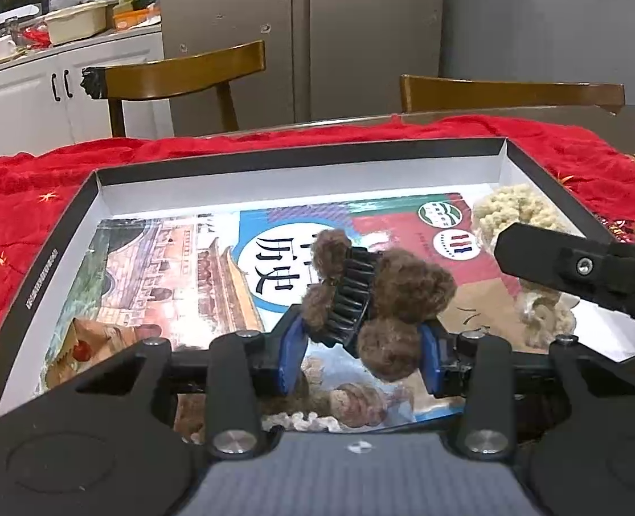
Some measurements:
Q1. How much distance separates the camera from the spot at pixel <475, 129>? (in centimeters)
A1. 39.7

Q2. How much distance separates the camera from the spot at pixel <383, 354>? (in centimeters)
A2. 12.7

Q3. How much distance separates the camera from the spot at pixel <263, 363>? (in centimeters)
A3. 10.1

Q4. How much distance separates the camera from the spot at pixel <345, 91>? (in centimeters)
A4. 131.8

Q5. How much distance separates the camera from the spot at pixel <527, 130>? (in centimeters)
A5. 37.8

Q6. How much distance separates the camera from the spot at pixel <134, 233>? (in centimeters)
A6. 27.1

